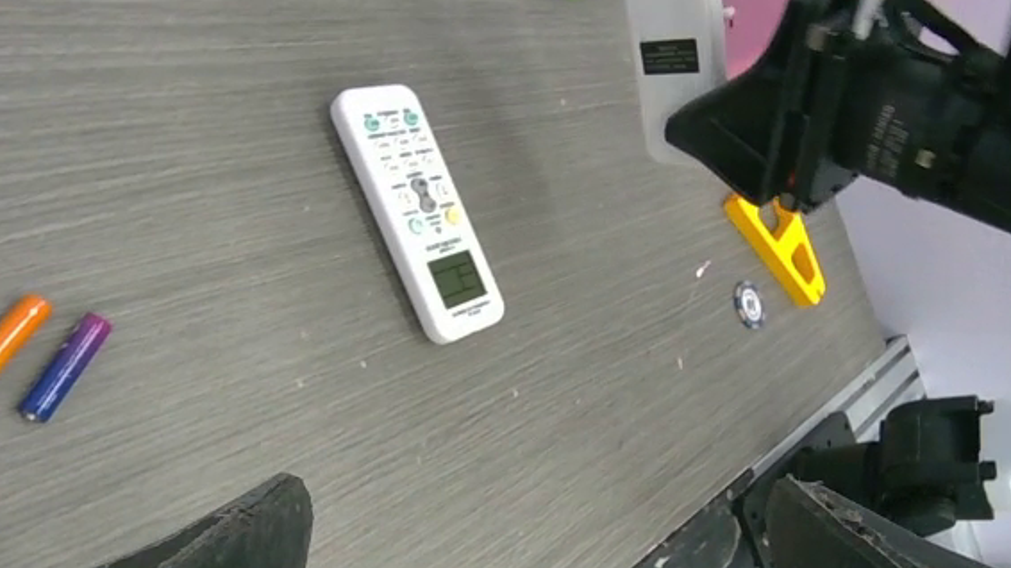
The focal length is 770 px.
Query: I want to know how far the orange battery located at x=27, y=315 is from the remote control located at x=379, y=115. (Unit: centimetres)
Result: about 18.5 centimetres
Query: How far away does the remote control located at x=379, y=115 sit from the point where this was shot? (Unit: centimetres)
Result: about 38.1 centimetres
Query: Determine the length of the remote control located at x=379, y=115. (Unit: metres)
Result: about 0.131 metres
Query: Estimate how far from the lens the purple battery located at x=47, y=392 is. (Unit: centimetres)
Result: about 27.0 centimetres
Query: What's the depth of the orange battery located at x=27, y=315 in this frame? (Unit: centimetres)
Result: about 27.0 centimetres
